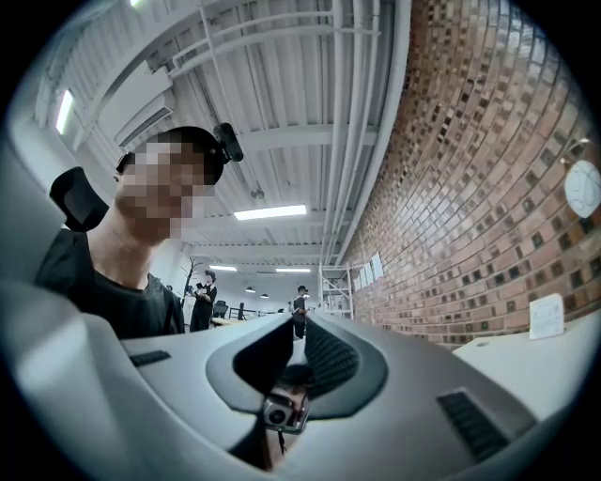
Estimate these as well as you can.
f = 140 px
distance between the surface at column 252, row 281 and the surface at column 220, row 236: 1.71 metres
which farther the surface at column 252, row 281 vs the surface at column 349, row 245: The surface at column 252, row 281
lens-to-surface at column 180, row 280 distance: 3.93 metres
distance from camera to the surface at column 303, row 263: 4.20 metres
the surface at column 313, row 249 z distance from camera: 3.97 metres
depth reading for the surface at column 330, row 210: 2.29 metres
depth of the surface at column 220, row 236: 3.74 metres
